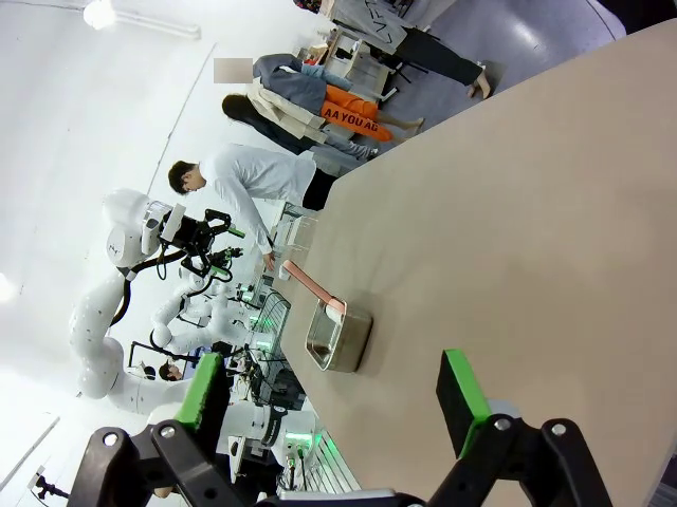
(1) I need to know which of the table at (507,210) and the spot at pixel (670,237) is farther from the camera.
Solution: table at (507,210)
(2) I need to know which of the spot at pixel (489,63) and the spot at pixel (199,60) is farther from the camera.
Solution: spot at pixel (199,60)
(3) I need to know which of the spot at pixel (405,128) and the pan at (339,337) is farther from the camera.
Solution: spot at pixel (405,128)
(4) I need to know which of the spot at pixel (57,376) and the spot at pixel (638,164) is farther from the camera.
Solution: spot at pixel (57,376)
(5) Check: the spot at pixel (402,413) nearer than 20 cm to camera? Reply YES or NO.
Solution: NO
